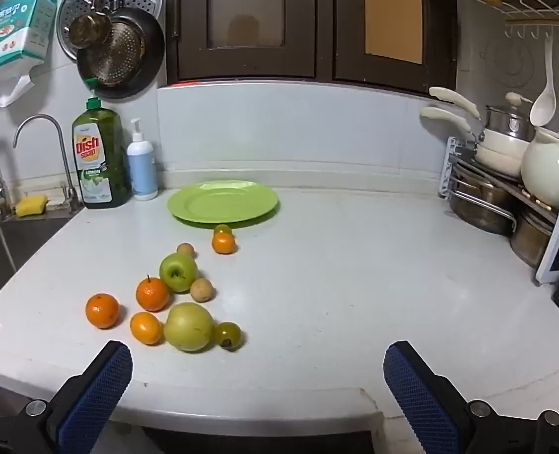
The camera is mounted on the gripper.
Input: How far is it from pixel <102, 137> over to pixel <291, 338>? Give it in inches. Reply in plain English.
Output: A string stretched from pixel <102, 137> to pixel <291, 338> would measure 21.3 in.
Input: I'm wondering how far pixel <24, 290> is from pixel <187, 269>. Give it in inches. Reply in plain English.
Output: The estimated distance from pixel <24, 290> to pixel <187, 269> is 11.1 in.
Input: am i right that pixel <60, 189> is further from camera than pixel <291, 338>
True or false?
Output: True.
